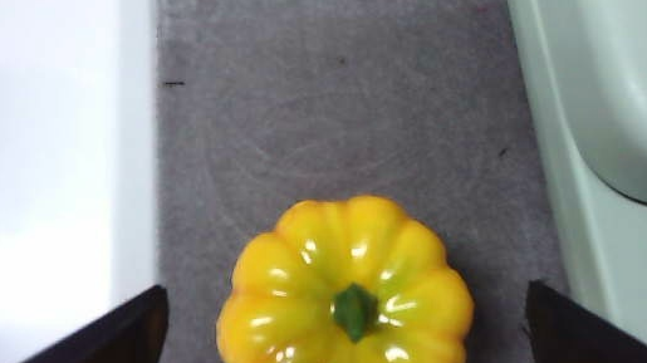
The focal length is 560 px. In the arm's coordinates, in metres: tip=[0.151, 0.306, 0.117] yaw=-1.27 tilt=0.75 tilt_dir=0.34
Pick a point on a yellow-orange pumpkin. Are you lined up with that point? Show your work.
Yellow-orange pumpkin: pixel (346, 325)
Going straight down, the gripper lands at: (353, 323)
Gap right in the picture ≈ -0.002 m
Gap up in the picture ≈ 0.000 m
Picture right, in the arm's axes = (cos(yaw), sin(yaw)) = (cos(-1.27), sin(-1.27)) = (0.296, -0.955)
Picture up, in the arm's axes = (-sin(yaw), cos(yaw)) = (0.955, 0.296)
Move = gap right · picture right + gap up · picture up = -0.002 · (0.296, -0.955) + 0.000 · (0.955, 0.296) = (-0.001, 0.002) m
Target = tip + move = (0.151, 0.306) + (-0.001, 0.002) = (0.150, 0.308) m
Distance to move = √((-0.001)² + 0.002²) = 0.002 m
Lined up (within 0.02 m)? 0.002 < 0.02, so yes
